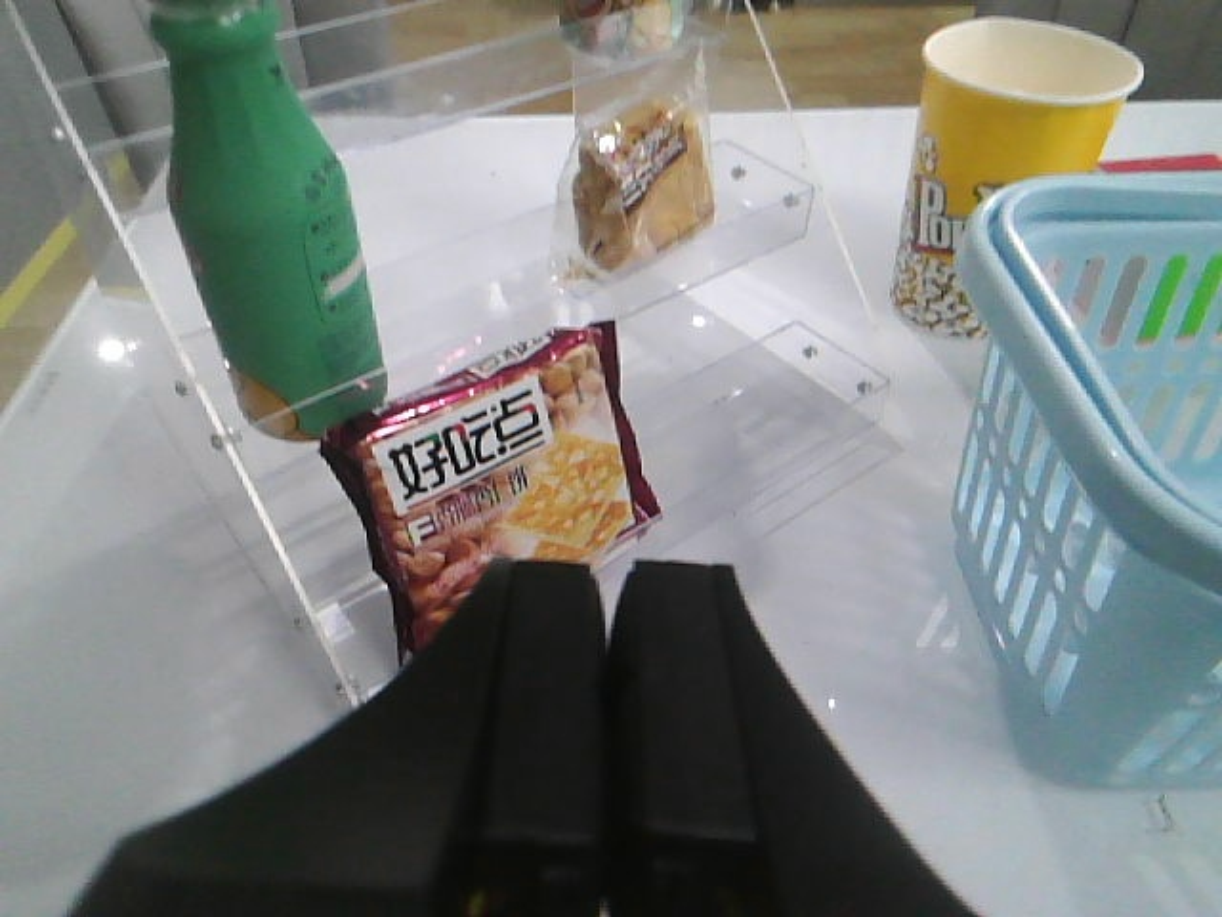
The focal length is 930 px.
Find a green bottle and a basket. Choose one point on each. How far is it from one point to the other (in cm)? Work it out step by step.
Green bottle: at (260, 209), depth ≈ 34.0 cm
Basket: at (1089, 491), depth ≈ 29.5 cm
Gap in the image plane ≈ 29.3 cm
Depth gap = 34.0 − 29.5 = 4.5 cm
Total distance = √(gap in the image plane² + depth gap²) = √(29.3² + 4.5²) = 29.6 cm
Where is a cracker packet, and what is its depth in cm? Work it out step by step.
Pixel: (506, 459)
Edges: (368, 543), (626, 423)
Apparent size = √((626 − 368)² + (543 − 423)²) = 285 px
Real size ≈ 13.4 cm
Depth = focal length × real size / apparent size = 930 × 13.4 / 285 = 43.7 cm
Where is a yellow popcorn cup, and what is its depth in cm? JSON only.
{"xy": [1024, 96], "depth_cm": 50.6}
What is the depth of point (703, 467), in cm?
54.6
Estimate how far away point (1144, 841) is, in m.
0.38
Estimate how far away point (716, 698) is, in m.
0.09
